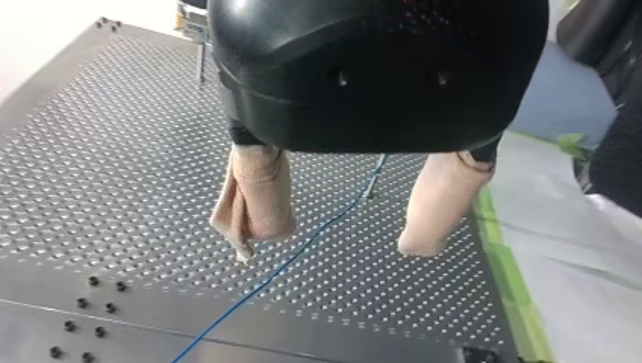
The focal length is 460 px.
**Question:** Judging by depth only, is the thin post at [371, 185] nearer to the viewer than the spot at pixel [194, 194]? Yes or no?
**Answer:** No.

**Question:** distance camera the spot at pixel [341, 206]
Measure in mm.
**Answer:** 742 millimeters.

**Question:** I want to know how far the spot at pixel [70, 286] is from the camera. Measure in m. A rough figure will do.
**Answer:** 0.52 meters.

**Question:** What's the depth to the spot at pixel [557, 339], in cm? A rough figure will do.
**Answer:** 65 centimeters.

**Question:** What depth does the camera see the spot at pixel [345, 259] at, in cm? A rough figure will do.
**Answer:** 66 centimeters.

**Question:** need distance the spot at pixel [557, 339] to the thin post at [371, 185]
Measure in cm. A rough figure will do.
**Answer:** 36 centimeters.

